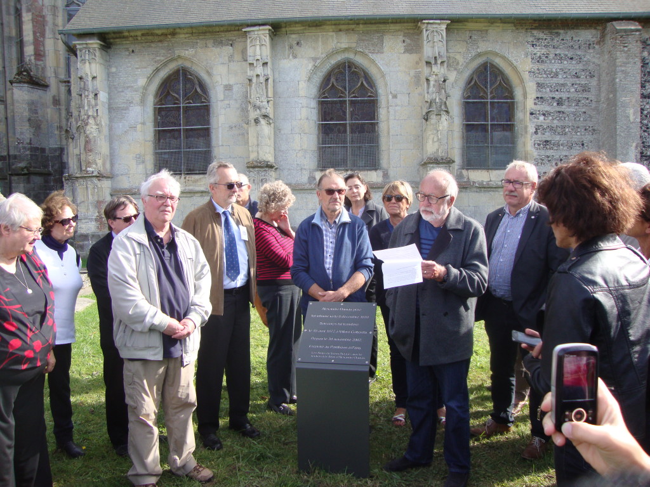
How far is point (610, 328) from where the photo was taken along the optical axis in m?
1.84

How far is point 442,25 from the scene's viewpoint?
44.0 ft

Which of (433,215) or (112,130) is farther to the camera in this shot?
(112,130)

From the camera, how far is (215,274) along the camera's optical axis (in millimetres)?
4098

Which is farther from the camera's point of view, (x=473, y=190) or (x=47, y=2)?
(x=47, y=2)

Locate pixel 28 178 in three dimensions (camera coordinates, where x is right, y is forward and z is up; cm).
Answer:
(-1020, 1695, 224)

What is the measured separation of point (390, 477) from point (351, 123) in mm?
12172

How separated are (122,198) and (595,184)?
142 inches

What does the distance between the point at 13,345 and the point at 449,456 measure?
2.81m

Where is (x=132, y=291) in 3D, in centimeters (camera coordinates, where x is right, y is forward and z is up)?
(-125, 321, -31)

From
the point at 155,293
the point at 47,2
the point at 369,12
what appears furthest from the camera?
the point at 47,2

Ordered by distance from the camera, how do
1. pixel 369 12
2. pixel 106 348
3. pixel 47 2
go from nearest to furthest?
pixel 106 348
pixel 369 12
pixel 47 2

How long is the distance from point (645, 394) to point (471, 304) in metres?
1.61

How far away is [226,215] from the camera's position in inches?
170

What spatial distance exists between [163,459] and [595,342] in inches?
127

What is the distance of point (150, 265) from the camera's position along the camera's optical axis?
3336 millimetres

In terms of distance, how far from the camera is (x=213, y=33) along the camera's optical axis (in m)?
14.2

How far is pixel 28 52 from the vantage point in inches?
679

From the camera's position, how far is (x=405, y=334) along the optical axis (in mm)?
3500

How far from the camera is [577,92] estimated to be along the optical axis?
1410cm

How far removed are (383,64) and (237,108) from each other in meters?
4.38

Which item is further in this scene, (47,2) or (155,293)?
(47,2)

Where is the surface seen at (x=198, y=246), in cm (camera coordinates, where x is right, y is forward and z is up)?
(-95, 368, -3)
